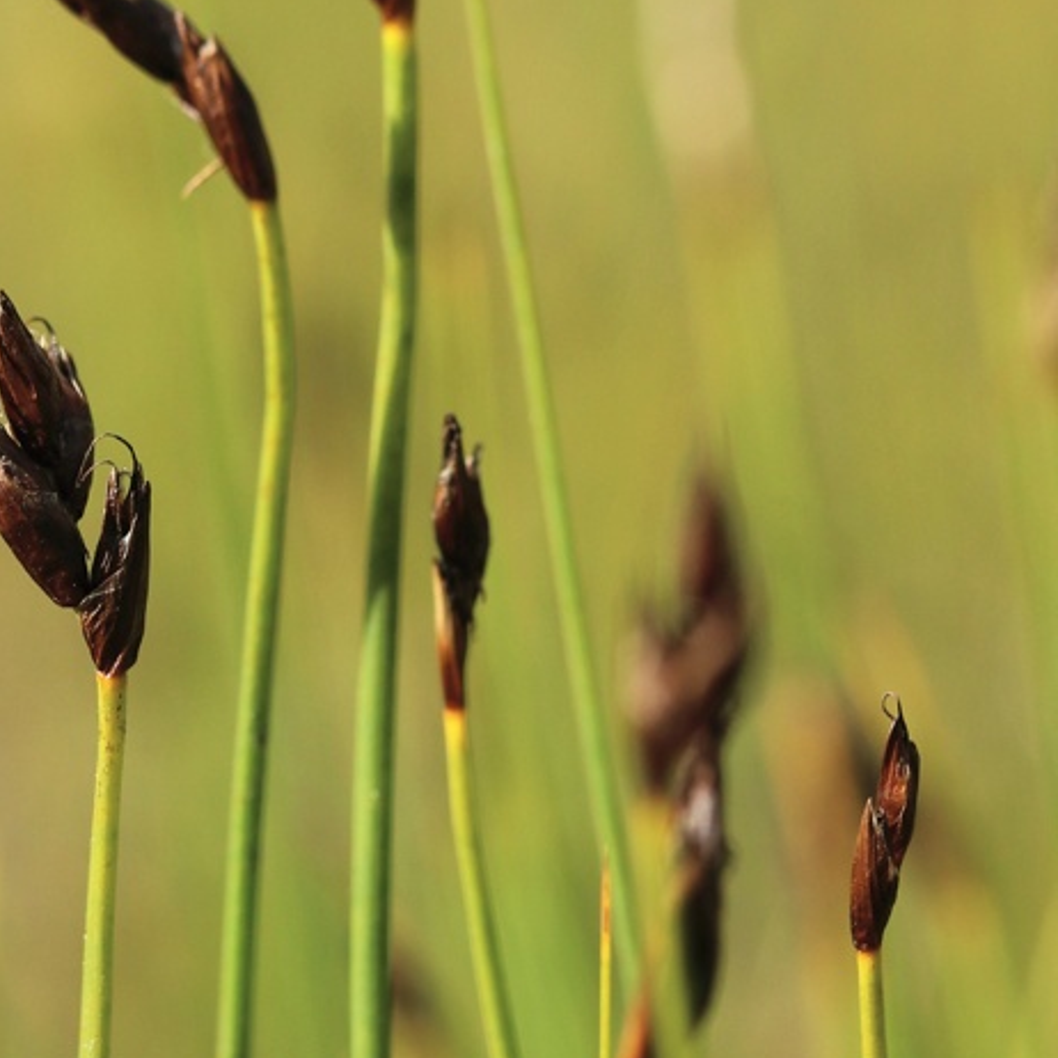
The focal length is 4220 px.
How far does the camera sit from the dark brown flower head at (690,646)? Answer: 5.6in
